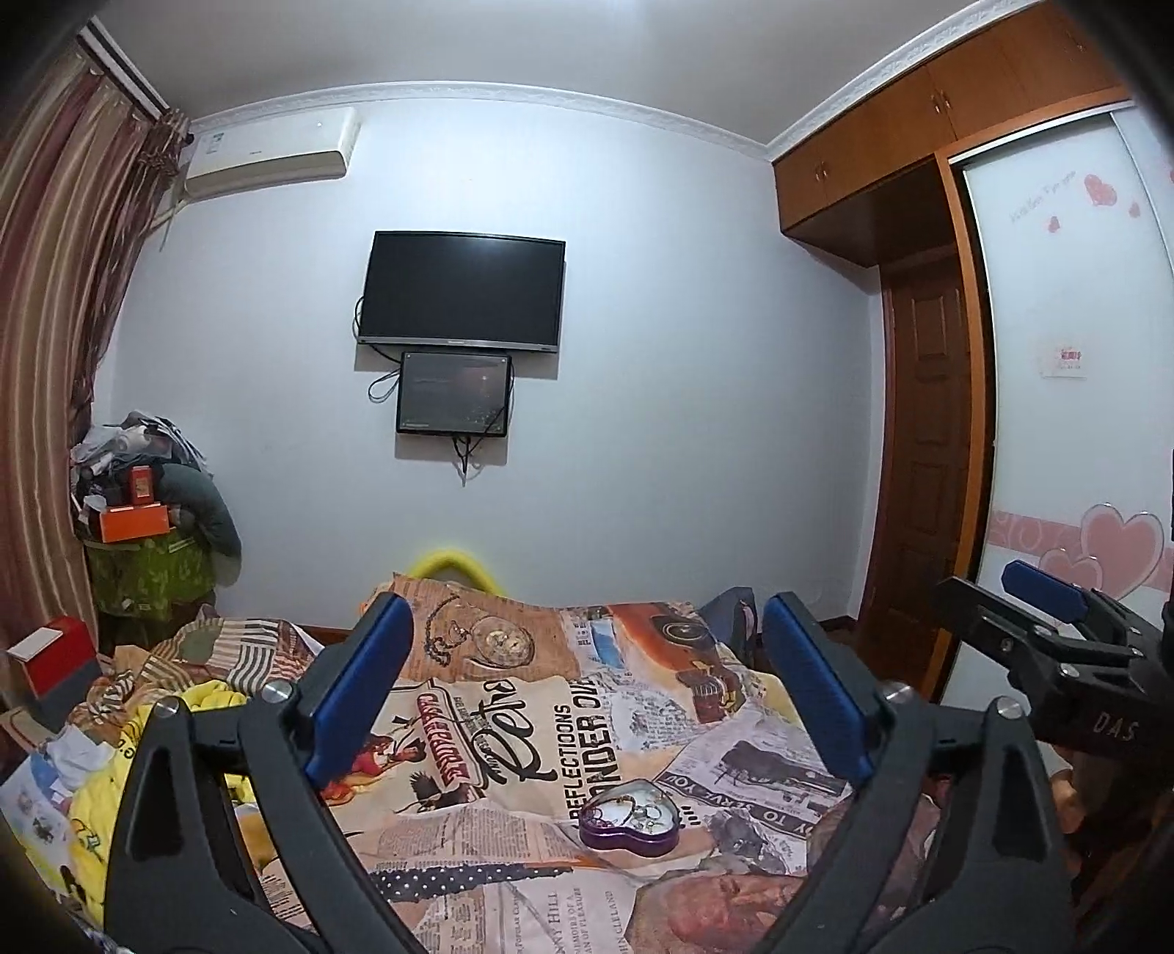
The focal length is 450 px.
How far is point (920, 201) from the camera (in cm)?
116.3
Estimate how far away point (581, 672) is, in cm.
79.0
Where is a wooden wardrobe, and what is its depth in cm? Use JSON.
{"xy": [918, 184], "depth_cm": 106.6}
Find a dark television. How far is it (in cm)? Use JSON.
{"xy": [464, 290], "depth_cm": 146.0}
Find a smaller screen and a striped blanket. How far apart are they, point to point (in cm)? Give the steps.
Smaller screen: pixel (453, 397), depth ≈ 148.5 cm
Striped blanket: pixel (221, 646), depth ≈ 79.6 cm
Difference across the image ≈ 84.5 cm
Depth difference = 148.5 − 79.6 = 68.9 cm
Total distance = √(difference across the image² + depth difference²) = √(84.5² + 68.9²) = 109.0 cm
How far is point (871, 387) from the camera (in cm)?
204.6
